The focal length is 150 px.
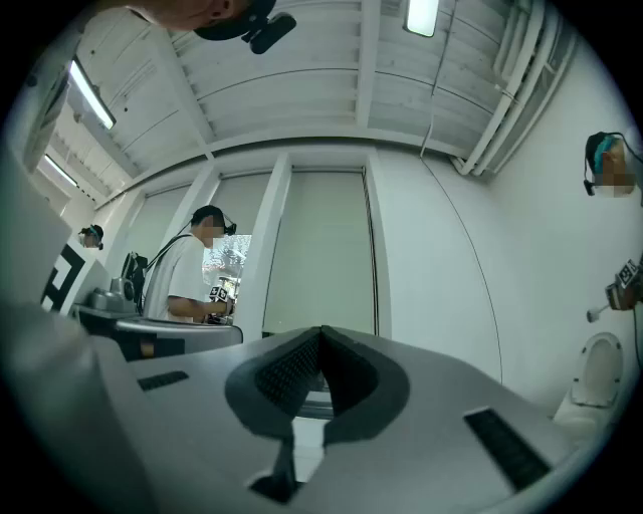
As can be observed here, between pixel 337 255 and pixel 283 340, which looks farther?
pixel 337 255

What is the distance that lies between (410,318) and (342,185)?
120.0cm

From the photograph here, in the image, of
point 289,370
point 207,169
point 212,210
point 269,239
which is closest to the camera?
point 289,370

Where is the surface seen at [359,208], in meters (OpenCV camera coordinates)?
(0.310, -0.387, 1.213)

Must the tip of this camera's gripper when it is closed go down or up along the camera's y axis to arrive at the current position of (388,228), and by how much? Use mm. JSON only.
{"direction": "up", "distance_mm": 219}

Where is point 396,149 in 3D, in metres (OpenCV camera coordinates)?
(0.766, -1.088, 1.285)

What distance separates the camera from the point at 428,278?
0.764 m

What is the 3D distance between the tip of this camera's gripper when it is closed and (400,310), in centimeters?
76.5

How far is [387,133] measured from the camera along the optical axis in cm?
109.1

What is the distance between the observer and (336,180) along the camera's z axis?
135.9 centimetres

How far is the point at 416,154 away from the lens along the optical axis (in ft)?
4.125

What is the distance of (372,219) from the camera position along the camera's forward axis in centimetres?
114.4

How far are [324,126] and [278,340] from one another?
156.8cm

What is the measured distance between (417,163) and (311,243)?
128.0 centimetres

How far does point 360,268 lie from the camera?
3.332ft

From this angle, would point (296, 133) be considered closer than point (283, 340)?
No

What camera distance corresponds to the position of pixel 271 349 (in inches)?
2.80

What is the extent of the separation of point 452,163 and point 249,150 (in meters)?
2.211

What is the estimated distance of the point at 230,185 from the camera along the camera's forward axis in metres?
1.455

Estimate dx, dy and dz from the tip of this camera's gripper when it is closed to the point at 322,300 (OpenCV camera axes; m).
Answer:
(0.008, 0.240, 0.835)

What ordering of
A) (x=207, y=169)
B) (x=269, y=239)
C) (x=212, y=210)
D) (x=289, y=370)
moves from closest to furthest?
1. (x=289, y=370)
2. (x=212, y=210)
3. (x=269, y=239)
4. (x=207, y=169)

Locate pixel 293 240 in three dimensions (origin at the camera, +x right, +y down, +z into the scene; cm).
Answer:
(-20.9, -10.7, 111.9)

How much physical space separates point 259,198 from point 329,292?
1081 mm

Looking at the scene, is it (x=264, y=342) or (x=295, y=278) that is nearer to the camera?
(x=264, y=342)

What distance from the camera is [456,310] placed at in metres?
0.676

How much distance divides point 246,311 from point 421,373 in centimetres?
85.6

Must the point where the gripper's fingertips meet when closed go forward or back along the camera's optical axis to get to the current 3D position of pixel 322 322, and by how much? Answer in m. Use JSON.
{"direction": "forward", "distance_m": 0.783}
